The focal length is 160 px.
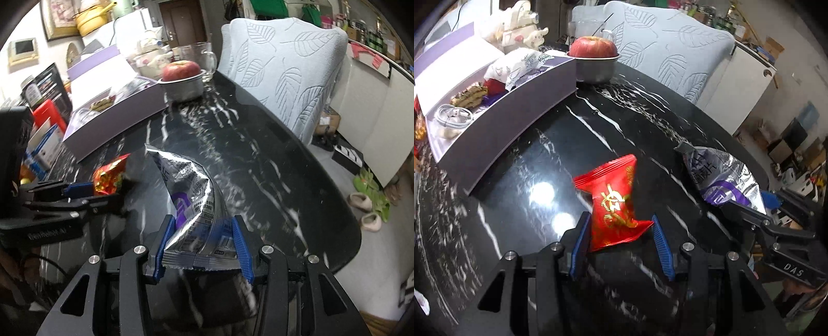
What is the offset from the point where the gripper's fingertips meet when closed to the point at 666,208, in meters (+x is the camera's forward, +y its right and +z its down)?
(0.012, 0.043, -0.003)

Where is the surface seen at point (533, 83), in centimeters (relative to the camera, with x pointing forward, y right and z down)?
(14.0, -10.0, -10.5)

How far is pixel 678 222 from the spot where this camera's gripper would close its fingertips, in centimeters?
5.5

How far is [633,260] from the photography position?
11.4cm

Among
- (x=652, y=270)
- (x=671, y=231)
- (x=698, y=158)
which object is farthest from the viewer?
(x=698, y=158)

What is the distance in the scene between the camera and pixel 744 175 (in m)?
0.12

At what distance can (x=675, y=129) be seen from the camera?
0.21 metres

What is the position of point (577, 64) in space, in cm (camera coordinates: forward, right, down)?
(19.1, -6.5, -16.5)

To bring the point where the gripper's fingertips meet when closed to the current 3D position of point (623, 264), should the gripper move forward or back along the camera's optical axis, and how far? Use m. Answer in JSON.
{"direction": "back", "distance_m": 0.019}

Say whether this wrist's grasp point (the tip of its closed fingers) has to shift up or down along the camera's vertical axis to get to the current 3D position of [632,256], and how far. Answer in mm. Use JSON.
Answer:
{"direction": "down", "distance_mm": 31}

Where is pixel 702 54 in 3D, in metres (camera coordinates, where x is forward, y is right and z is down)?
(0.283, 0.215, -0.317)

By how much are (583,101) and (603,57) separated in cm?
7.7

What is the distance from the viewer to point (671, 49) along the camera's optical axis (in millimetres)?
327

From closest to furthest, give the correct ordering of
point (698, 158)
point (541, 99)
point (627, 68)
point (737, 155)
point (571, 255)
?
point (571, 255), point (698, 158), point (541, 99), point (737, 155), point (627, 68)

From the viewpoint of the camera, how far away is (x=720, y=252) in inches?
4.86

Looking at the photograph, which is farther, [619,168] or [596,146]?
[596,146]

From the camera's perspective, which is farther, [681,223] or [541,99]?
[541,99]

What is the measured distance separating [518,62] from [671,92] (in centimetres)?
27.0

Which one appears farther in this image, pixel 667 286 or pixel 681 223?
pixel 681 223

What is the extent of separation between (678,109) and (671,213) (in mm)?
181

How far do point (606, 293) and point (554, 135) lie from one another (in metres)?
0.17

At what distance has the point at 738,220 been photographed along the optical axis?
0.360ft

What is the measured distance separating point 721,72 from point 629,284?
1561 millimetres

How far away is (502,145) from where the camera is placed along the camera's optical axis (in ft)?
0.46

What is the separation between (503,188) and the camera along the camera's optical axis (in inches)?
4.96

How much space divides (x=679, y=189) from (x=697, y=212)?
1.21 inches

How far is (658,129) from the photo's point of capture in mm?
199
